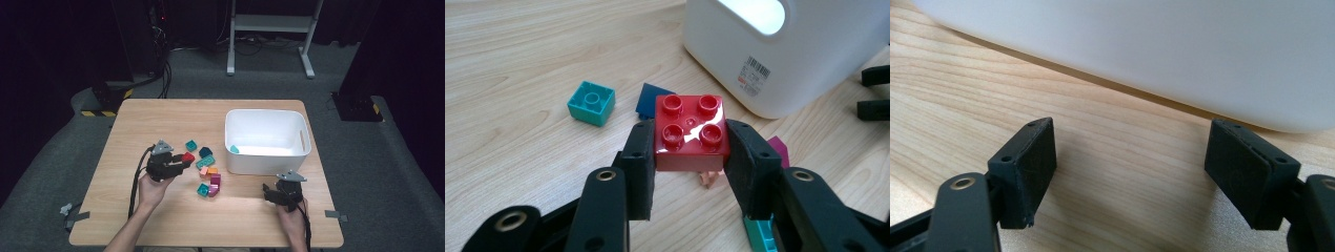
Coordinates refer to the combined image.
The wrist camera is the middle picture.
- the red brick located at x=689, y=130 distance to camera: 0.099 m
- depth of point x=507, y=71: 0.238 m
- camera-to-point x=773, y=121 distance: 0.250 m
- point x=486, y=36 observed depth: 0.263 m
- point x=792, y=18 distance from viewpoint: 0.160 m
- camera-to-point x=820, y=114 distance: 0.266 m
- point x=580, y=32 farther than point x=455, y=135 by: 0.098 m
